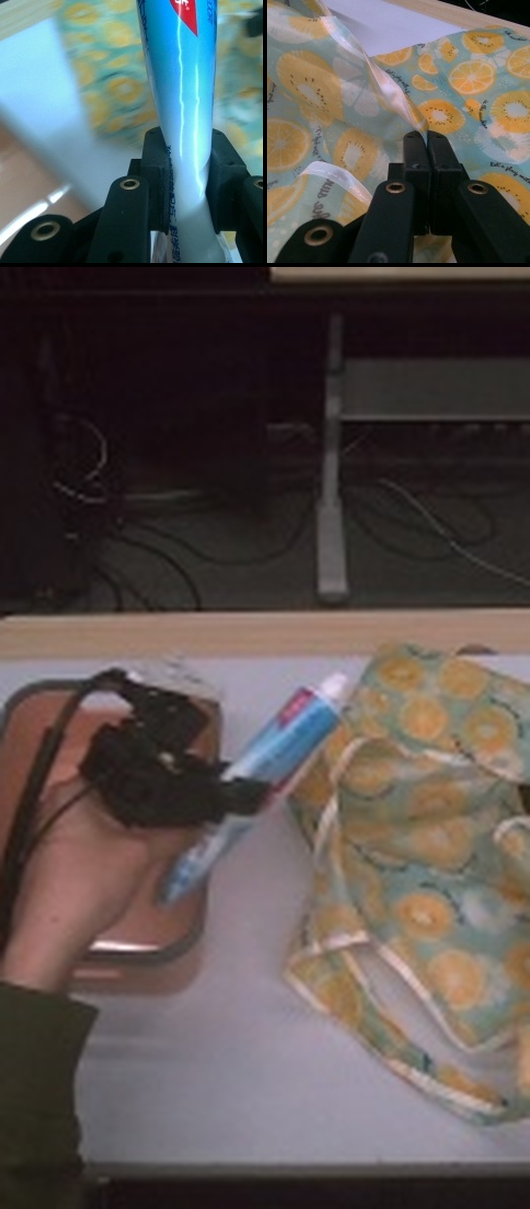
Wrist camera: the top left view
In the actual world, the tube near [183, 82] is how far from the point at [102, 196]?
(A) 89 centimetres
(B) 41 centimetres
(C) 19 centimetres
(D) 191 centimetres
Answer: (C) 19 centimetres
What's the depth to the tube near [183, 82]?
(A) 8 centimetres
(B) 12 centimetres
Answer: (A) 8 centimetres
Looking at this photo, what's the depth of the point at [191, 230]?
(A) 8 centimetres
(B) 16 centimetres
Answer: (A) 8 centimetres
